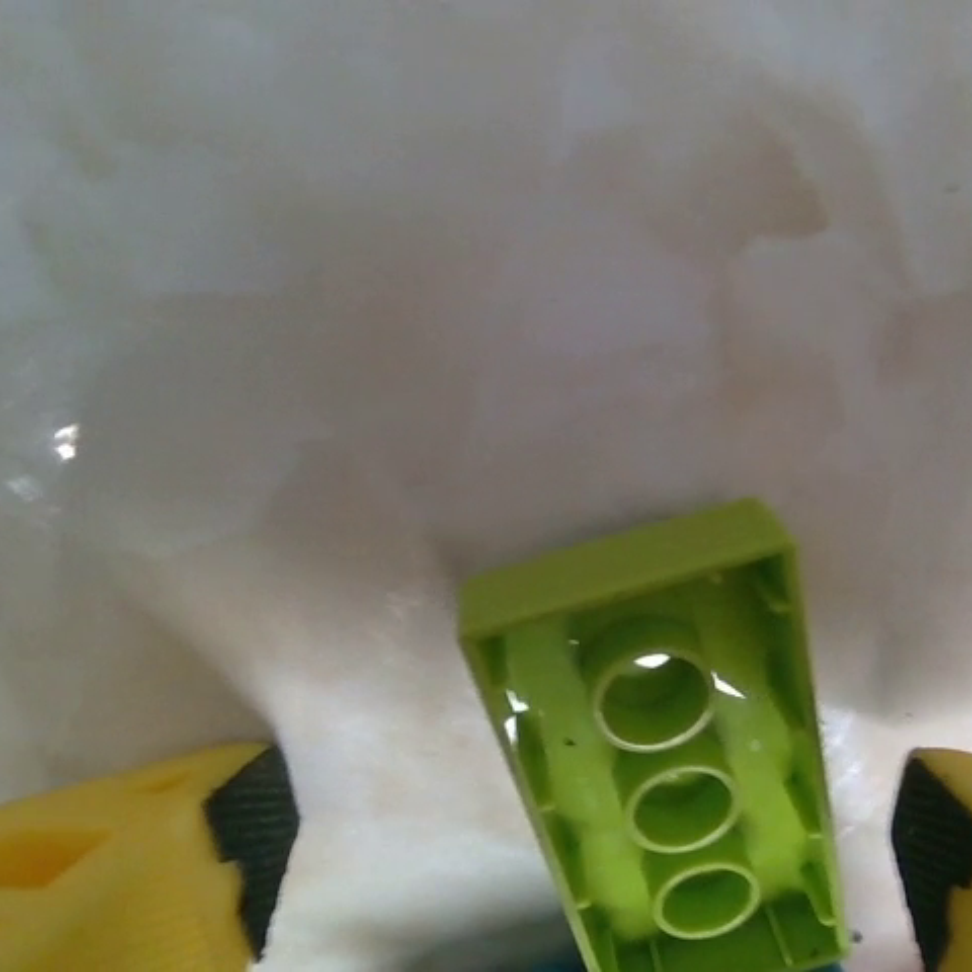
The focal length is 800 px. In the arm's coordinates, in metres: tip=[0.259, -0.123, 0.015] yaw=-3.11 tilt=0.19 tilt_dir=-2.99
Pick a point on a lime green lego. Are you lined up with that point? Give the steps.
Lime green lego: pixel (699, 778)
Where the gripper would land: (590, 783)
Error right in the picture ≈ 0.012 m
Error up in the picture ≈ 0.003 m
Picture right, in the arm's axes = (cos(yaw), sin(yaw)) = (cos(-3.11), sin(-3.11)) = (-1.000, -0.032)
Picture up, in the arm's axes = (-sin(yaw), cos(yaw)) = (0.032, -1.000)
Move = error right × picture right + error up × picture up = 0.012 × (-1.000, -0.032) + 0.003 × (0.032, -1.000) = (-0.012, -0.003) m
New position = tip + move = (0.259, -0.123) + (-0.012, -0.003) = (0.247, -0.126) m
Length of the move = √((-0.012)² + (-0.003)²) = 0.012 m
Lined up (within 0.02 m)? 0.012 < 0.02, so yes
